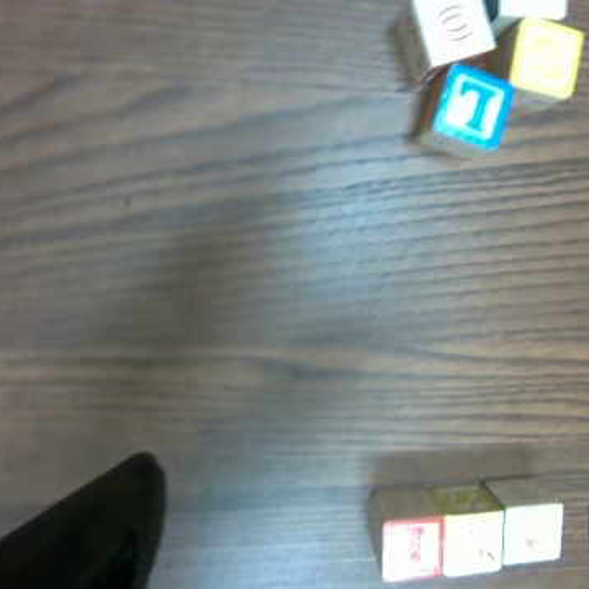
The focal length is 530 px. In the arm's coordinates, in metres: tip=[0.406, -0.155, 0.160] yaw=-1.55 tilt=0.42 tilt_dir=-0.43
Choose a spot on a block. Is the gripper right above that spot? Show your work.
Block: pixel (468, 105)
Where the gripper would land: (302, 337)
Gap right in the image ≈ 0.069 m
Gap up in the image ≈ 0.105 m
Image right, in the arm's axes = (cos(yaw), sin(yaw)) = (cos(-1.55), sin(-1.55)) = (0.021, -1.000)
Image up, in the arm's axes = (-sin(yaw), cos(yaw)) = (1.000, 0.021)
Move = gap right × image right + gap up × image up = 0.069 × (0.021, -1.000) + 0.105 × (1.000, 0.021) = (0.106, -0.067) m
Goal = tip + move = (0.406, -0.155) + (0.106, -0.067) = (0.512, -0.222) m
Distance to move = √(0.106² + (-0.067)²) = 0.125 m
Lined up (within 0.02 m)? 0.125 ≥ 0.02, so no
